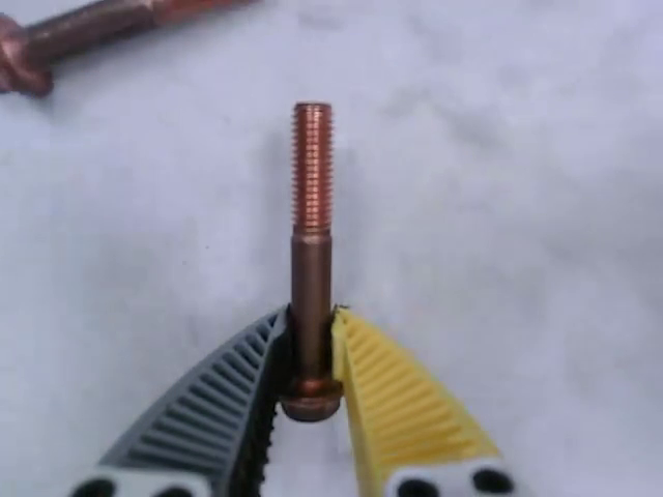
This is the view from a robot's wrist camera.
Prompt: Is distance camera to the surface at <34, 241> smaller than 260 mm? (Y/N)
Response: Y.

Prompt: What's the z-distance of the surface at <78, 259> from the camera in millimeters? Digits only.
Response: 148

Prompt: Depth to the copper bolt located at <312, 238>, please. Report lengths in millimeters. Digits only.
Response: 116

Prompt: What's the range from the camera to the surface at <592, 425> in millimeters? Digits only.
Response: 160

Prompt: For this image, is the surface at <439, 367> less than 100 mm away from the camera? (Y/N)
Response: N.

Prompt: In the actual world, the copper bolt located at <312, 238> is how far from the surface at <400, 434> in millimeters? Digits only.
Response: 50

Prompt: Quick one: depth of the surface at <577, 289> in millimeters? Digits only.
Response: 143

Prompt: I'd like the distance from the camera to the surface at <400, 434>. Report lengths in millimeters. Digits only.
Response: 88

